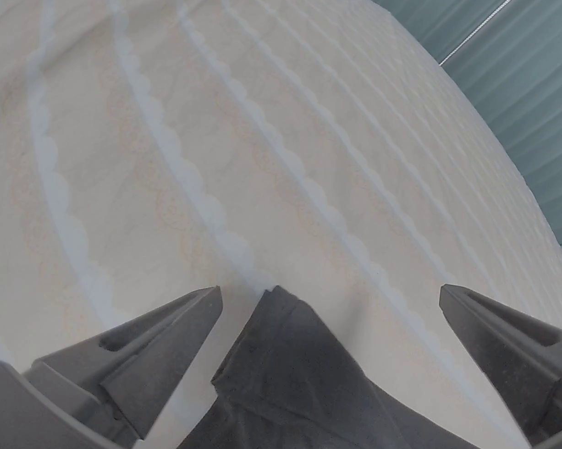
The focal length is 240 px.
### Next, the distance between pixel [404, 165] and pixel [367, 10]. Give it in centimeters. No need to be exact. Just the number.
67

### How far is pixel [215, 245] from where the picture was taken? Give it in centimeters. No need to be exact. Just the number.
14

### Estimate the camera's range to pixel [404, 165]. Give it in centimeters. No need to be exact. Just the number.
26

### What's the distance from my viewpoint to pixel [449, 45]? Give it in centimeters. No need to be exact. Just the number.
78

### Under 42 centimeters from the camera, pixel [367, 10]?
No.

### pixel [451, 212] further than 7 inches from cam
Yes.

